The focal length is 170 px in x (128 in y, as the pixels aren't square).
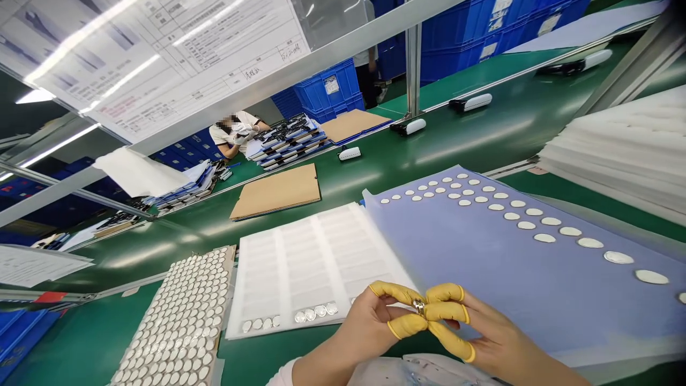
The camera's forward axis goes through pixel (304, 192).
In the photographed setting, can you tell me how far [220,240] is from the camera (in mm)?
1611

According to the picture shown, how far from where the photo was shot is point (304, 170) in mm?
896

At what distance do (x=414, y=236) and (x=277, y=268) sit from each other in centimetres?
41.4

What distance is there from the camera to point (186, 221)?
1.587m

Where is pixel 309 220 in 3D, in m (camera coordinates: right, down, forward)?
(0.017, 0.138, 0.614)

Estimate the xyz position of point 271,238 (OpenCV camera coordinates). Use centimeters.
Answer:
(-12.3, 22.6, 62.0)

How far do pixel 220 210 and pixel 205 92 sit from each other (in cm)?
157.8

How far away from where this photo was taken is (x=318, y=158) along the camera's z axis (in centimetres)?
105.3

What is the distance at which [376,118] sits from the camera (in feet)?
5.769

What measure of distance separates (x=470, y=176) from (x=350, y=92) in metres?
1.198

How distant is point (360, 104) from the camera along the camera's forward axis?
1.374m

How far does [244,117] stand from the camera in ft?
4.301

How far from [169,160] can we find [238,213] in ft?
14.442

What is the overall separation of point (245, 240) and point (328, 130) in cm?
191.1

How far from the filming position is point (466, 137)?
86.9cm

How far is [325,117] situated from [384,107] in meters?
0.435

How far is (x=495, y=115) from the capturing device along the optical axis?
0.848 metres

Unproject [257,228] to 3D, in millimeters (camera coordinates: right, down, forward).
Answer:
(-420, 436, 1496)
